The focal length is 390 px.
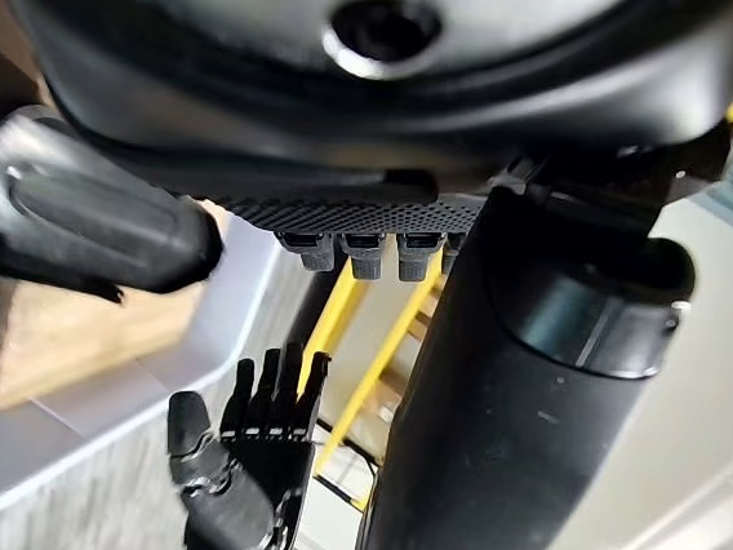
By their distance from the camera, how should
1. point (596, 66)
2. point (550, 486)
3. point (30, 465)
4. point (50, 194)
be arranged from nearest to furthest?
point (596, 66), point (550, 486), point (50, 194), point (30, 465)

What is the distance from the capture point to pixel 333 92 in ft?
0.153

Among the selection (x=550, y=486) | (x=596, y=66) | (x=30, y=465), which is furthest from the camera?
(x=30, y=465)

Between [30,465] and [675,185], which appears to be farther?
[30,465]

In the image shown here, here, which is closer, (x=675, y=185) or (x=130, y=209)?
(x=675, y=185)

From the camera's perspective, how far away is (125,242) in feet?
1.399

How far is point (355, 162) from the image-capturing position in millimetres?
54

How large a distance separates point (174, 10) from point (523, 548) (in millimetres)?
95

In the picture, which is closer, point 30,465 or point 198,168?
point 198,168

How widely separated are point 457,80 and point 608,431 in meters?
0.056

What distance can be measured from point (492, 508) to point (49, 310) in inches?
20.84

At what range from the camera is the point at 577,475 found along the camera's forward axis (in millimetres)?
61

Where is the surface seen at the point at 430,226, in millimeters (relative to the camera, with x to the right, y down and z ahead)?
(18, -13, 109)

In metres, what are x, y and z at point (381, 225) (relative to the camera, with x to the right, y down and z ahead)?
(0.004, -0.014, 0.110)

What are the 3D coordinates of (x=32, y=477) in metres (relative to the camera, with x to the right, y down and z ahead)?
(-0.349, 0.213, 0.425)

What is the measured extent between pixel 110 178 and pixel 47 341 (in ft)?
0.734

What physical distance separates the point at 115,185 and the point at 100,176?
0.016 meters

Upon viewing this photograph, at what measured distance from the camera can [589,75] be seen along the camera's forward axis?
0.132 feet

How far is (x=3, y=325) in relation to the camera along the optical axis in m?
0.435

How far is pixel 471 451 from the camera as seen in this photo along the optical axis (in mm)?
64

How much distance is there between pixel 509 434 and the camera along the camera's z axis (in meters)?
0.061

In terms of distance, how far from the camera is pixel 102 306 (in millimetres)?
508

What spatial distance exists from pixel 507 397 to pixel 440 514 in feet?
0.100
